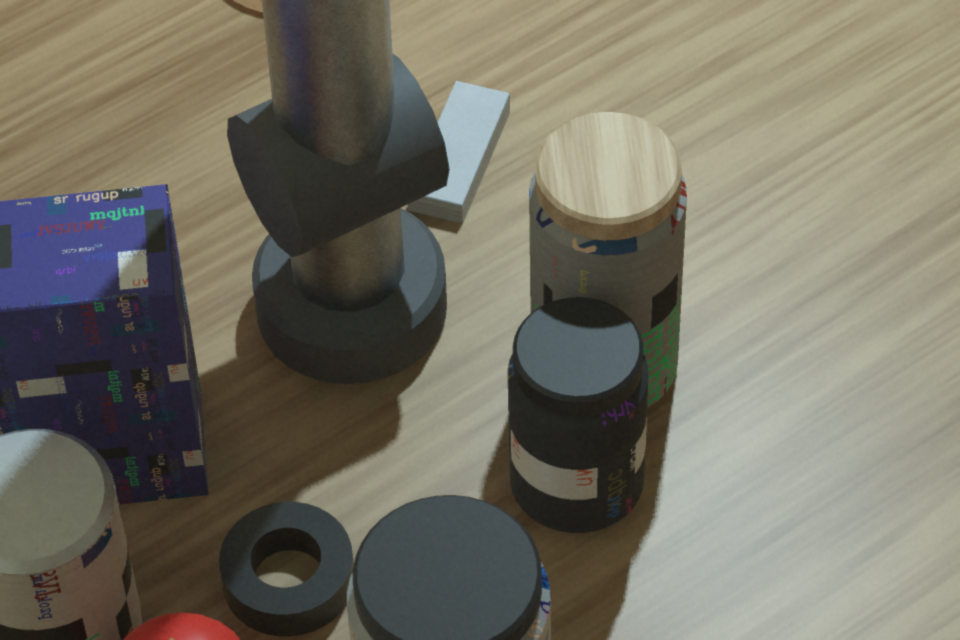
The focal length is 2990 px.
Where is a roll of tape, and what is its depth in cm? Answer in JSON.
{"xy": [279, 536], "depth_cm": 136.0}
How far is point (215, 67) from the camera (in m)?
1.552
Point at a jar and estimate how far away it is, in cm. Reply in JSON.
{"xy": [577, 415], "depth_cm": 129.6}
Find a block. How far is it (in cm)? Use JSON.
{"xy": [467, 148], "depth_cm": 149.4}
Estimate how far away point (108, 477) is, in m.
1.266
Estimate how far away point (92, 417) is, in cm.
133.0
